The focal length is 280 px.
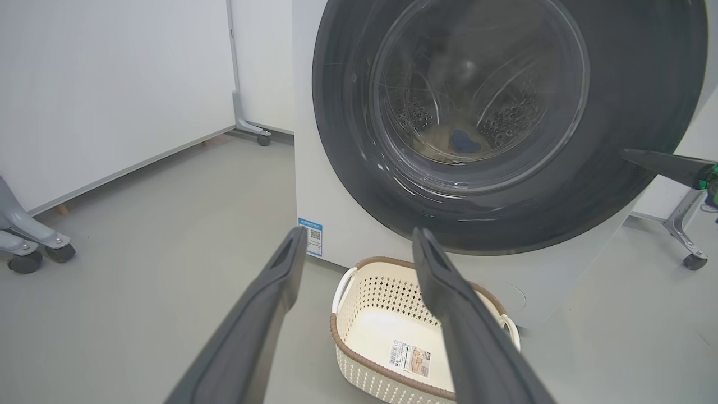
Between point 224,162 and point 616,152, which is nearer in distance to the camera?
point 616,152

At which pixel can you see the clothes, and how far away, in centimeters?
(443, 142), 50.5 centimeters

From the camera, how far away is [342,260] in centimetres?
69.5

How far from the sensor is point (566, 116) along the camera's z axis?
14.83 inches

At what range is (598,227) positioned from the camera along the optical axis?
0.433m

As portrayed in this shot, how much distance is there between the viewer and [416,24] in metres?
0.408

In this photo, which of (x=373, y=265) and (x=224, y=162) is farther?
(x=224, y=162)

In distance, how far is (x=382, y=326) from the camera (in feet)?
1.963

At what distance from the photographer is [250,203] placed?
0.973m

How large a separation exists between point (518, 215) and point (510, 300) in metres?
0.247

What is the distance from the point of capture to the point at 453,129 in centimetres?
48.8

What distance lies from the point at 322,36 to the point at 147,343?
0.667 metres

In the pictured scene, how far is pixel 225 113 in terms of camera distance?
1.299m

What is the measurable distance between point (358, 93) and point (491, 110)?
22.3 centimetres

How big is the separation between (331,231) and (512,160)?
16.01 inches

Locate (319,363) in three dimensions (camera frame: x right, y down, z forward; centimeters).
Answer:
(-7.3, 33.1, 52.8)

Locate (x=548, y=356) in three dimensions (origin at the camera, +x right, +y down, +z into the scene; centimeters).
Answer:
(40.9, 34.7, 56.6)

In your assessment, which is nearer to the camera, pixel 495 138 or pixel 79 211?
pixel 495 138
